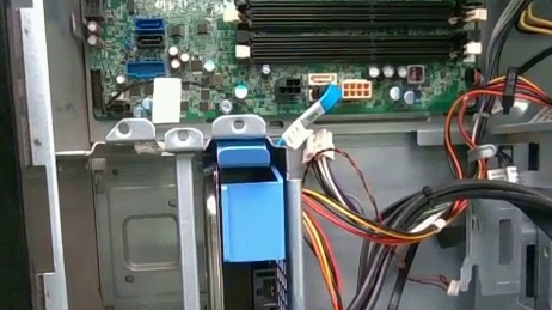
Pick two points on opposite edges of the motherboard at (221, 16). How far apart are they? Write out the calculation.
Real size ≈ 23.0 cm
Edge pixels: (83, 16), (471, 16)
Size in pixels = 471 − 83 = 388 px
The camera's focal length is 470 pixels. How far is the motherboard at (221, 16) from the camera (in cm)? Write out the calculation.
Depth = focal length × real size ÷ size in pixels = 470 × 23.0 ÷ 388 = 27.9 cm
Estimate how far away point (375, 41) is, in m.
0.289
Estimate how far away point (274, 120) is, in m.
0.300
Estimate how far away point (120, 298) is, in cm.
30.7
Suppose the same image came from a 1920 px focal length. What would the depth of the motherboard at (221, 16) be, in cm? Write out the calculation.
Depth = focal length × real size ÷ size in pixels = 1920 × 23.0 ÷ 388 = 113.8 cm
